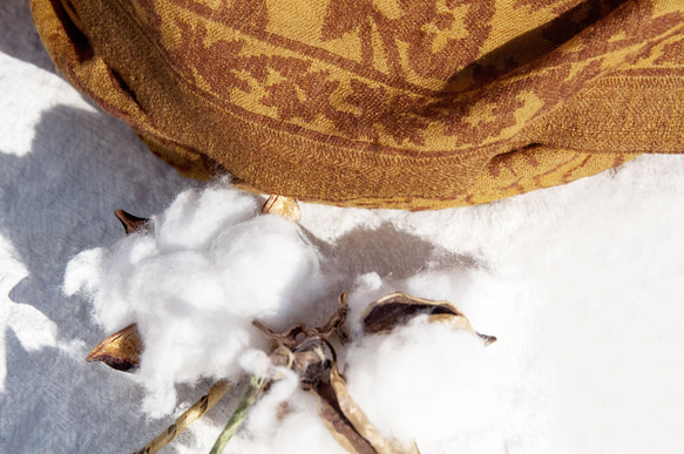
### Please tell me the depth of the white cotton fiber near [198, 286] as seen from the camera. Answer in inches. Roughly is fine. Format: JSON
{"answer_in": 7}

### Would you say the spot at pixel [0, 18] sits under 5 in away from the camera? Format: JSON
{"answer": false}

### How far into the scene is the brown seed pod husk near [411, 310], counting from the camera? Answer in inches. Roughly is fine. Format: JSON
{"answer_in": 7}

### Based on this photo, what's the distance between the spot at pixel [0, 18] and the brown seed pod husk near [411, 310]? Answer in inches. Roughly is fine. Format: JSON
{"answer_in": 7}

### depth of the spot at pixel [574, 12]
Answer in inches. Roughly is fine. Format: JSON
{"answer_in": 7}

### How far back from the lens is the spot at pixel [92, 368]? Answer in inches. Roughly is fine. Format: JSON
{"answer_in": 9}

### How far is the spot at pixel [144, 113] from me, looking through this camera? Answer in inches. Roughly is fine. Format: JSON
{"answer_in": 8}

